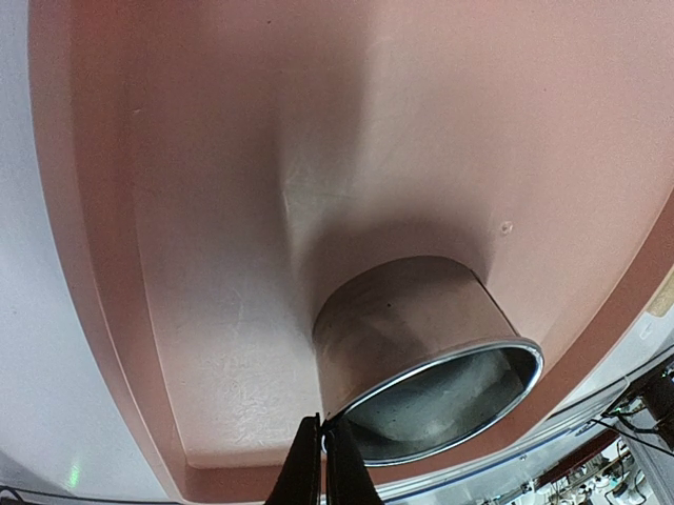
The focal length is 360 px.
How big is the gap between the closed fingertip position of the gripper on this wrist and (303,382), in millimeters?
35

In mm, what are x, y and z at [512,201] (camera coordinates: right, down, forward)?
(55, -13, 97)

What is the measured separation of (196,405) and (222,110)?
110mm

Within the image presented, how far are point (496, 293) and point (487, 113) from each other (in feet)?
0.229

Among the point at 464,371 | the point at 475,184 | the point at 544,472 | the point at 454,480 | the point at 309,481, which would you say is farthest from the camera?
the point at 544,472

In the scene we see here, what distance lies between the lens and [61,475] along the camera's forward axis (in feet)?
0.631

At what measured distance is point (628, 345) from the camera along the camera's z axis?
271mm

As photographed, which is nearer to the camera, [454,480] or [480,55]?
[480,55]

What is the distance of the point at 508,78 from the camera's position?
73mm

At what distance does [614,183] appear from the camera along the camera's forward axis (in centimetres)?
10.3

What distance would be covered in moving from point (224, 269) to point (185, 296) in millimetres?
14

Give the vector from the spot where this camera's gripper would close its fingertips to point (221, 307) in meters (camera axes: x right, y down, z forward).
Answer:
(-0.030, -0.034, 0.003)

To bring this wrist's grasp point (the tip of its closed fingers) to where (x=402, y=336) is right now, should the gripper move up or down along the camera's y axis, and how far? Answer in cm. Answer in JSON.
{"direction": "up", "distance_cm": 3.0}

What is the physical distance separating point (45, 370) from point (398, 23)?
18.2cm

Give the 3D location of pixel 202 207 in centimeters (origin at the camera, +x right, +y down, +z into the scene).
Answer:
(-2.8, -0.9, 7.8)

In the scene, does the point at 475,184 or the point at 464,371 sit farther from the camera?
the point at 464,371

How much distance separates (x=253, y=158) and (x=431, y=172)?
0.141ft

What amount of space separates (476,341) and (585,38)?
87 millimetres

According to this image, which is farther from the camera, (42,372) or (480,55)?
(42,372)

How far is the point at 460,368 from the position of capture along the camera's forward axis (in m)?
0.113

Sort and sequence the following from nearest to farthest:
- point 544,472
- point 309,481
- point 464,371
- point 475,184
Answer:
1. point 309,481
2. point 475,184
3. point 464,371
4. point 544,472

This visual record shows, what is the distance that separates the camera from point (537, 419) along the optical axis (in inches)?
6.87

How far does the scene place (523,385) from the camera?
0.325ft

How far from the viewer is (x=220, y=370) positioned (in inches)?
4.47

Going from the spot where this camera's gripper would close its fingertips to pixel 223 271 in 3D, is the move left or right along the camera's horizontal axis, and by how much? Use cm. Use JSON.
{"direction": "left", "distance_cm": 2.7}

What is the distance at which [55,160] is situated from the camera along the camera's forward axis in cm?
4.9

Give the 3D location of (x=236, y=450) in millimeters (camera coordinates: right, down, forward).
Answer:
(-45, 101, 154)
